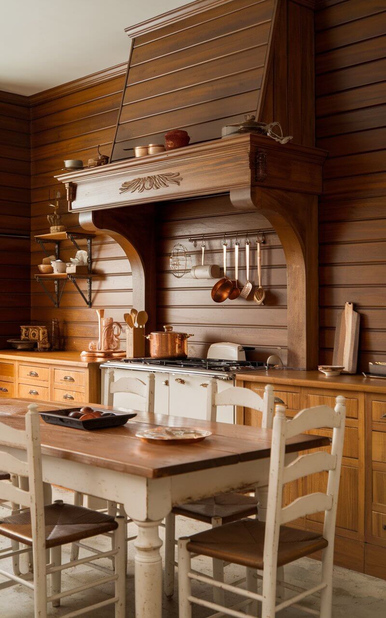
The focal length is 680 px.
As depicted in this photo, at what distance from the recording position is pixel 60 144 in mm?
5711

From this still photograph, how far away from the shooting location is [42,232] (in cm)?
591

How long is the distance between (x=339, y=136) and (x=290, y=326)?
108cm

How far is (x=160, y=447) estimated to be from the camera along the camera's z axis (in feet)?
7.31

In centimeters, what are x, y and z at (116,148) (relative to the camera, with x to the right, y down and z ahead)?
(-51, -107, 453)

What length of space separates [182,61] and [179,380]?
197 cm

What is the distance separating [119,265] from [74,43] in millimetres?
1603

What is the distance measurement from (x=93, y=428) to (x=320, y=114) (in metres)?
2.31

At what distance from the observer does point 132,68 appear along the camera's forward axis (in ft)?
15.0

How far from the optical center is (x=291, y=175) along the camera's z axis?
3602mm

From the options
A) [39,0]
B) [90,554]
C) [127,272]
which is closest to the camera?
[90,554]

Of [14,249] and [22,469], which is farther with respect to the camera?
[14,249]

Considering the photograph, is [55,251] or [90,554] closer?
[90,554]

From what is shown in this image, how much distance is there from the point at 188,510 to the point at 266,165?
1.78 m

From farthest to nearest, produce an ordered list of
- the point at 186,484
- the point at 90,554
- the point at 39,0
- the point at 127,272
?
the point at 127,272
the point at 39,0
the point at 90,554
the point at 186,484

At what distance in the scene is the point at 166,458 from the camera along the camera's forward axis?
2033 mm

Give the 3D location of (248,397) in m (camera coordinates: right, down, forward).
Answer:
(0.22, 0.36, 2.75)

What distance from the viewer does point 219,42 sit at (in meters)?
4.01

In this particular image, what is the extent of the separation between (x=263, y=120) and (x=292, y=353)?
1282mm

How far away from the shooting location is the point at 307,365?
375 centimetres

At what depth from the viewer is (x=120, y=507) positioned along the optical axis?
313 centimetres

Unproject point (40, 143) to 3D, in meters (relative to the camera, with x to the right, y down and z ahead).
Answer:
(-1.33, -1.44, 5.92)
